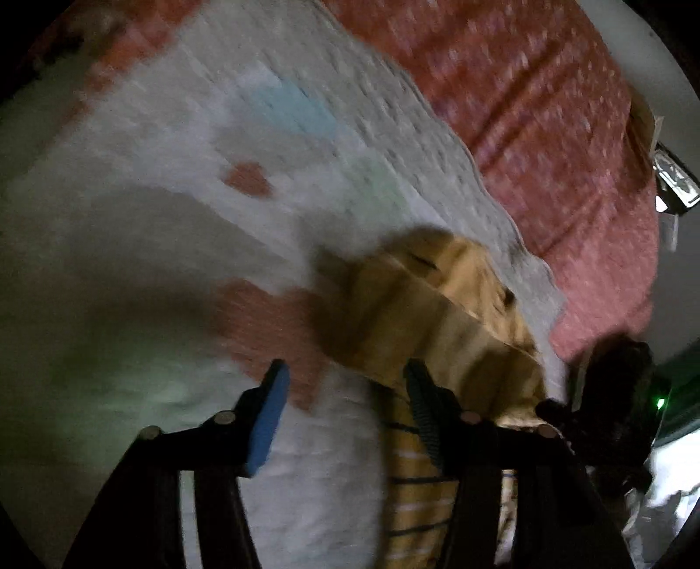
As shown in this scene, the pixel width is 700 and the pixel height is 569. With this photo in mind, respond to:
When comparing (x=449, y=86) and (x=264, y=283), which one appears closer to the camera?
(x=264, y=283)

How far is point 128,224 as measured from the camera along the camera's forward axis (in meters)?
0.13

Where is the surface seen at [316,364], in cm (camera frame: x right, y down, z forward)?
(-2.2, 4.9, 18.2)

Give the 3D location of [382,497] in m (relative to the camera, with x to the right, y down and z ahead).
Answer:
(0.024, 0.145, 0.151)

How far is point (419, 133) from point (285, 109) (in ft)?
0.52

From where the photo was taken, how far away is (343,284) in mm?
238

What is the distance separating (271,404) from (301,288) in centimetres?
12.2

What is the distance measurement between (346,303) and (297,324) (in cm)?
5.7

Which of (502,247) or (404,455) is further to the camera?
(502,247)

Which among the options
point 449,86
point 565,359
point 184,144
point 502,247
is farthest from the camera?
point 565,359

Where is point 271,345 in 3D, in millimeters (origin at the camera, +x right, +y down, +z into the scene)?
(-49, 32, 164)

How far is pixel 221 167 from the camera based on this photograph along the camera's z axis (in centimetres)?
18.7

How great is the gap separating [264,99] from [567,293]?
0.68 m

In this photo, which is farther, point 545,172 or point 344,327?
point 545,172

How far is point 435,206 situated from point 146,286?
32.8cm

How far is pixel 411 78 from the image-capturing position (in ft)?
0.77

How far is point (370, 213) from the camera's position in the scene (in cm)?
28.6

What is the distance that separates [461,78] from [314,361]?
1.183ft

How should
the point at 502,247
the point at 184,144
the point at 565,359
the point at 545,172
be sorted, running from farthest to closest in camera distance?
1. the point at 565,359
2. the point at 502,247
3. the point at 545,172
4. the point at 184,144

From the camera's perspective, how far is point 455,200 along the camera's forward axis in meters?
0.33

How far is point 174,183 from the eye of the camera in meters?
0.16

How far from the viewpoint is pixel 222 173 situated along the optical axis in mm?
185

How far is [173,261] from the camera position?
0.14 meters
